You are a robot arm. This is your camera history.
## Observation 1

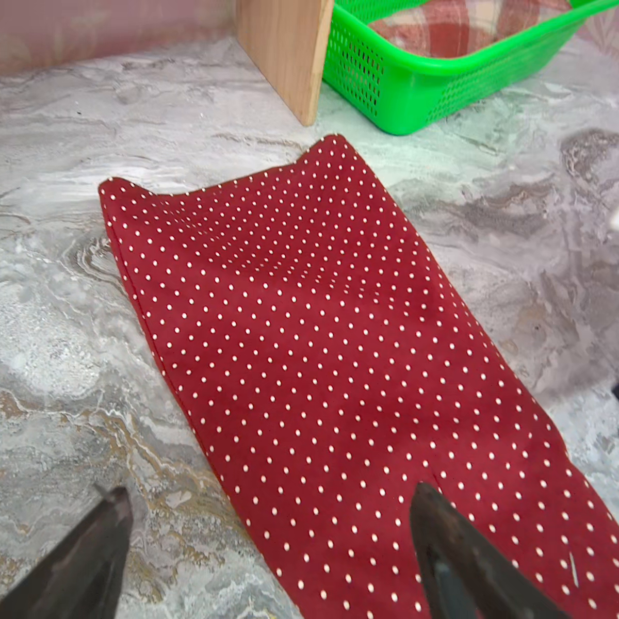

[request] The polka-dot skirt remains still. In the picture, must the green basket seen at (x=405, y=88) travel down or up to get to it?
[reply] down
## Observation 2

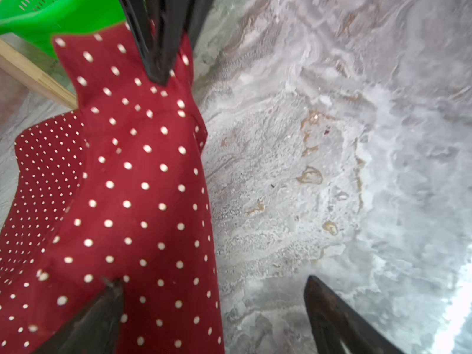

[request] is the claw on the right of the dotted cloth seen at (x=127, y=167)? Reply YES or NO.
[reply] YES
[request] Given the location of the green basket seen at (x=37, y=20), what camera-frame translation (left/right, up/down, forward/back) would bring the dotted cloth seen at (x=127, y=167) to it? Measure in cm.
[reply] 12.8 centimetres to the left / 13.7 centimetres up / 9.2 centimetres forward
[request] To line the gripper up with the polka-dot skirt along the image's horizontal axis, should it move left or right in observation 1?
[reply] right
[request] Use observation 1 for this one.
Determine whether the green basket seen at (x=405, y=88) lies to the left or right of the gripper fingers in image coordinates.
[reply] right
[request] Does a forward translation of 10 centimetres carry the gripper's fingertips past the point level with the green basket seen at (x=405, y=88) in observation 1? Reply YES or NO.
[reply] NO
